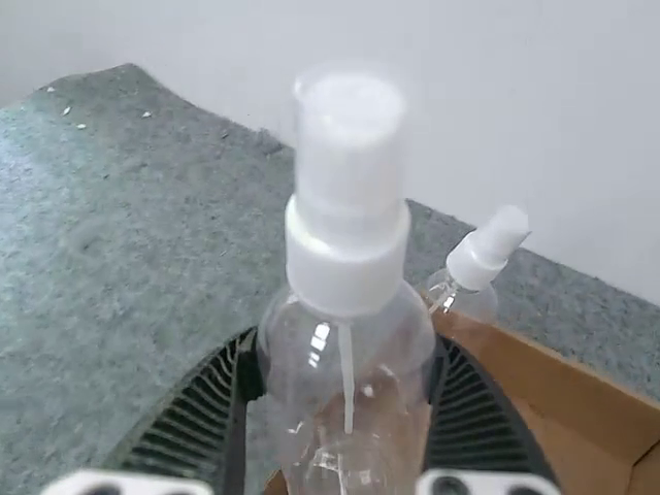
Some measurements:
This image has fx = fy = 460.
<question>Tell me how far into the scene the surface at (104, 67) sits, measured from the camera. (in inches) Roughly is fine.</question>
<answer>24 inches</answer>
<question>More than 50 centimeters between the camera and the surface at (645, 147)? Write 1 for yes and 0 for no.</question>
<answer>0</answer>
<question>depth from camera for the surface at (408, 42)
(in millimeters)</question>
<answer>353 millimeters</answer>
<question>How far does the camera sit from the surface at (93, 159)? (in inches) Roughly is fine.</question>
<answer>18 inches</answer>
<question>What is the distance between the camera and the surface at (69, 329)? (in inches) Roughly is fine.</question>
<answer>12 inches</answer>
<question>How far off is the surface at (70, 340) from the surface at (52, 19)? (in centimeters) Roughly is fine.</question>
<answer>54 centimeters</answer>
